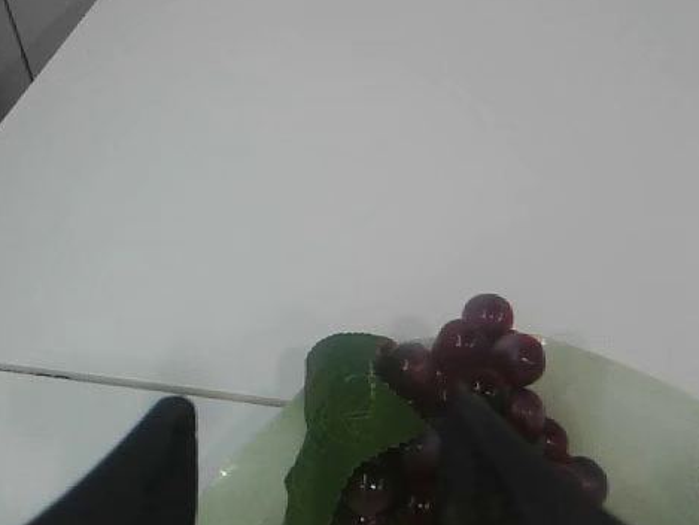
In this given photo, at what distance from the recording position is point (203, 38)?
576 millimetres

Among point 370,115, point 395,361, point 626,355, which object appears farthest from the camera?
point 370,115

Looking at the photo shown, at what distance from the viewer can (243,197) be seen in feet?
1.463

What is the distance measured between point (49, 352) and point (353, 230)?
17.8 cm

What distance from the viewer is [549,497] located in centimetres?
8.8

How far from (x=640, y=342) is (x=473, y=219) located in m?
0.113

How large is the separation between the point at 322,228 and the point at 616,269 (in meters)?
0.162

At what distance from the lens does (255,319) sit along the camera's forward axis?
0.379 metres

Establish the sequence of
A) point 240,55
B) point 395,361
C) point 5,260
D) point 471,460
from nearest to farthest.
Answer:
point 471,460, point 395,361, point 5,260, point 240,55

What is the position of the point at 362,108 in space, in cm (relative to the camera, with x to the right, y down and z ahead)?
(0.9, -10.8, 51.2)

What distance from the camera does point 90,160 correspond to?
46.8 centimetres

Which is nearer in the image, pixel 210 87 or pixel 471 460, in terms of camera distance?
pixel 471 460

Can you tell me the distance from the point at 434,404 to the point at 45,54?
86.3cm

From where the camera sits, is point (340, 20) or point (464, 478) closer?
point (464, 478)

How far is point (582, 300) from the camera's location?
15.50 inches

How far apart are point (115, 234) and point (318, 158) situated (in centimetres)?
13.7

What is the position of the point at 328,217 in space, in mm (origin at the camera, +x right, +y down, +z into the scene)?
(-12, -27, 434)

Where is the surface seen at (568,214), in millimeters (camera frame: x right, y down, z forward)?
(128, -29, 440)

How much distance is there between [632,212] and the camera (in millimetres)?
441

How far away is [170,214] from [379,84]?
191mm

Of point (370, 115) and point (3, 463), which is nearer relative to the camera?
point (3, 463)

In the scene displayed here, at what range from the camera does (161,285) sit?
395 mm

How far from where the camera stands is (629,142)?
19.19 inches
